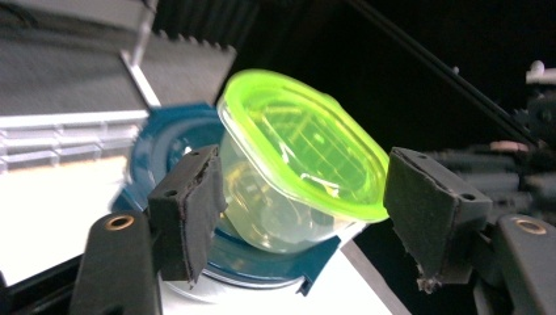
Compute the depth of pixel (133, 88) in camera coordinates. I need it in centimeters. That's 153.2 centimeters.
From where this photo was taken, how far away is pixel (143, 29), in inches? Approximately 53.7 inches.
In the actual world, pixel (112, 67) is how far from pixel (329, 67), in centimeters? That's roughly 118.8 centimeters.
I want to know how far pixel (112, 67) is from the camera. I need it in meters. The depth is 1.562 meters.
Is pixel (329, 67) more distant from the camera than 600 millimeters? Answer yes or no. yes
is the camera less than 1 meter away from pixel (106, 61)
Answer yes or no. no
